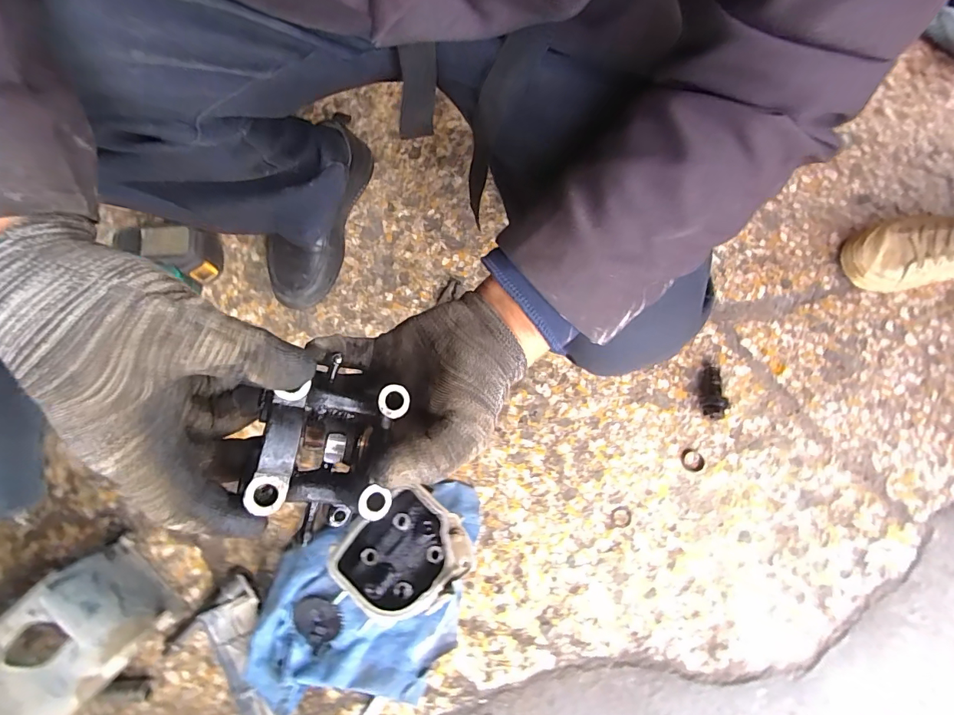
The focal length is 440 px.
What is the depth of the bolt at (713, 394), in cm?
58.2
